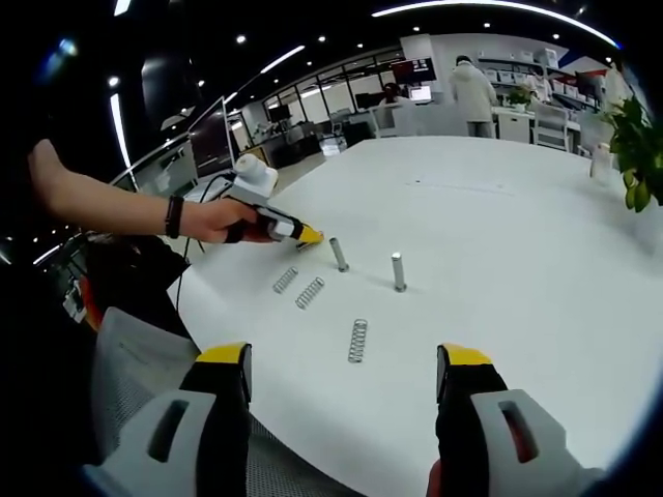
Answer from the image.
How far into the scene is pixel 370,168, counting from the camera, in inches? 27.9 inches
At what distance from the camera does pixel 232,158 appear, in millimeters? 524 millimeters
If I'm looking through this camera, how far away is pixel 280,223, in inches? 13.4 inches
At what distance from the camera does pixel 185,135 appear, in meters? 4.190 meters
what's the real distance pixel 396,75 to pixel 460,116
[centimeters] 241.2 centimeters
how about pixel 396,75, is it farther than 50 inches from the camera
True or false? true
